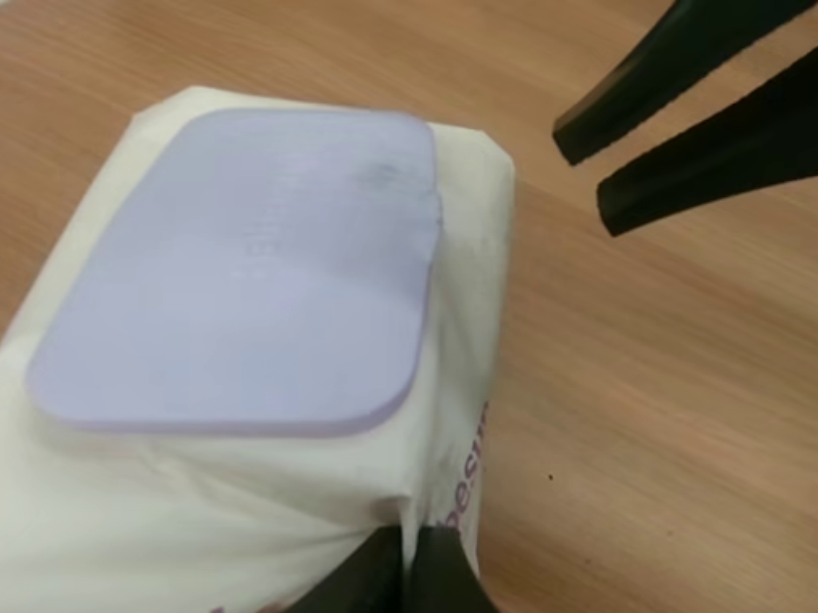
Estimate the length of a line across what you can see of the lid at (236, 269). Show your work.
True size ≈ 7.1 cm
Edges: (84, 265), (429, 276)
Size in the image = √((429 − 84)² + (276 − 265)²) = 345 px
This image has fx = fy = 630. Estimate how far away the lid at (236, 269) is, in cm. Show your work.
Depth = focal length × true size / size in the image = 630 × 7.1 / 345 = 13.0 cm
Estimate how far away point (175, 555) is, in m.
0.108
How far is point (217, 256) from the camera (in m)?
0.128
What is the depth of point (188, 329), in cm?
11.6
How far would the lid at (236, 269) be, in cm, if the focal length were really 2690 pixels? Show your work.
Depth = focal length × true size / size in the image = 2690 × 7.1 / 345 = 55.4 cm
